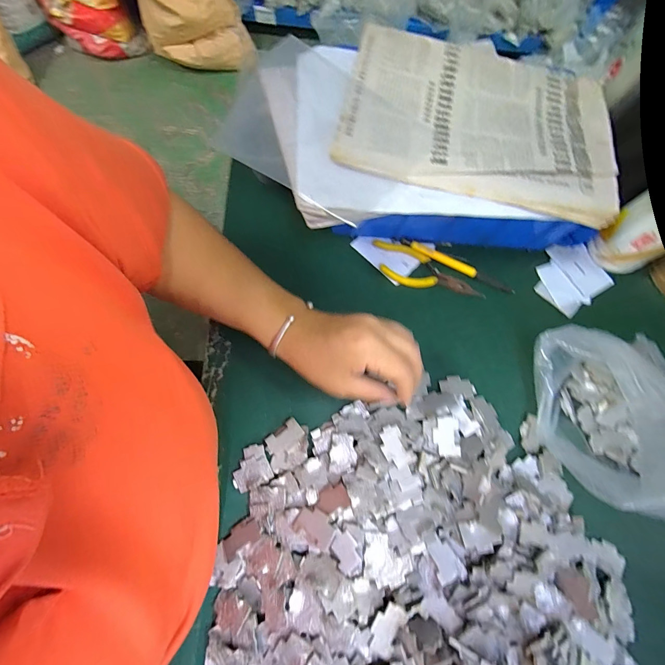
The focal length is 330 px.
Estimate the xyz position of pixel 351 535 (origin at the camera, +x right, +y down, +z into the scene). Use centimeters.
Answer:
(1.6, 17.4, 27.9)

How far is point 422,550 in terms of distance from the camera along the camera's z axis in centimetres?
29.5

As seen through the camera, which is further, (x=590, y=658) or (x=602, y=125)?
(x=602, y=125)

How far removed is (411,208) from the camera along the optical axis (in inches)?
12.07

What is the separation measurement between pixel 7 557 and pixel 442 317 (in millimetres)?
368

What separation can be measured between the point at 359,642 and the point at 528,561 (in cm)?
15.6

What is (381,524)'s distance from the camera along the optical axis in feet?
0.96

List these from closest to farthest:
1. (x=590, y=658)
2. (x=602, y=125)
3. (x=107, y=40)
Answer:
(x=590, y=658) < (x=602, y=125) < (x=107, y=40)

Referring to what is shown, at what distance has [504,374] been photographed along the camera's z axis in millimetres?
361

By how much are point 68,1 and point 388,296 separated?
2037mm

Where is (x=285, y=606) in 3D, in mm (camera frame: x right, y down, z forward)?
(-38, 222, 265)

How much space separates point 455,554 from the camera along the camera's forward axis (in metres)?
0.30

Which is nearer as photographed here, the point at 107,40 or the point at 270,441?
the point at 270,441

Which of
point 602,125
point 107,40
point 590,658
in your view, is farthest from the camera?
point 107,40

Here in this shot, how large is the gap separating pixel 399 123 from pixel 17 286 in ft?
1.11

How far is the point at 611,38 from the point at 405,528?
1.79 metres

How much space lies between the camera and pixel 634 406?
33.8cm

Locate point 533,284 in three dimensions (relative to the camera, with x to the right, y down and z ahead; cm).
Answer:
(24.3, -5.8, 39.6)

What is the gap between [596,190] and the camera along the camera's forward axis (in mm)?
310

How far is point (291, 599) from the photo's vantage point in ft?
0.88

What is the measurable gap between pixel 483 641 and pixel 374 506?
0.434 ft

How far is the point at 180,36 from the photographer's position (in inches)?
52.76

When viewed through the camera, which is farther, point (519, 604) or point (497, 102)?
point (497, 102)
